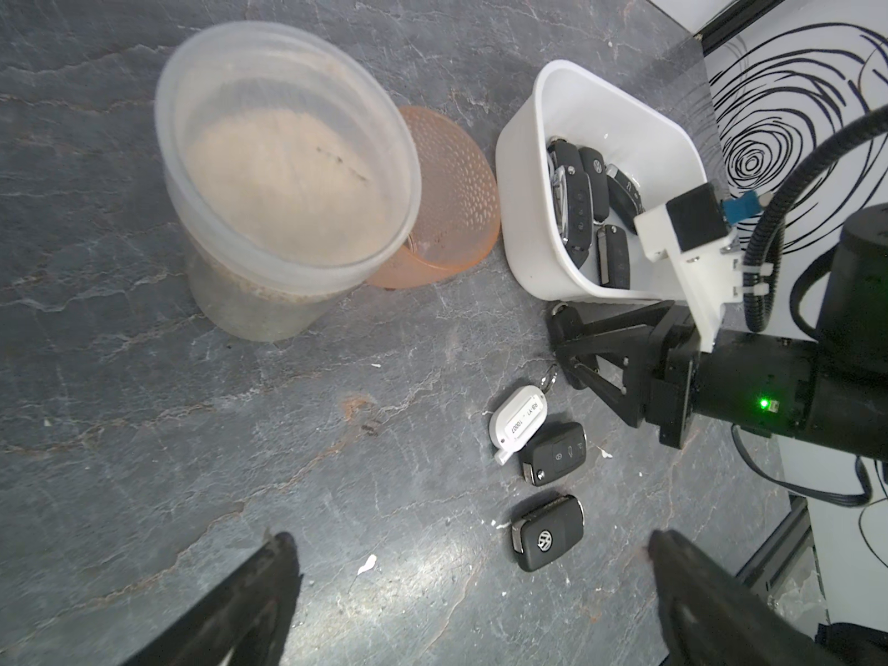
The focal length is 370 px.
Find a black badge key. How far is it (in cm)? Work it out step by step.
Position in the image: (546, 533)
Endpoints: (536, 509), (561, 555)
Size in pixels = √((561 − 536)² + (555 − 509)²) = 52 px
True size ≈ 3.6 cm
Distance = focal length × true size ÷ size in pixels = 370 × 3.6 ÷ 52 = 25.6 cm
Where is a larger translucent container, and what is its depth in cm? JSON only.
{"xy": [291, 160], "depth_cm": 9.6}
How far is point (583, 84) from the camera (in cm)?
28.8
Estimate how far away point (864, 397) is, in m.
0.193
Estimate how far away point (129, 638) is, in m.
0.152
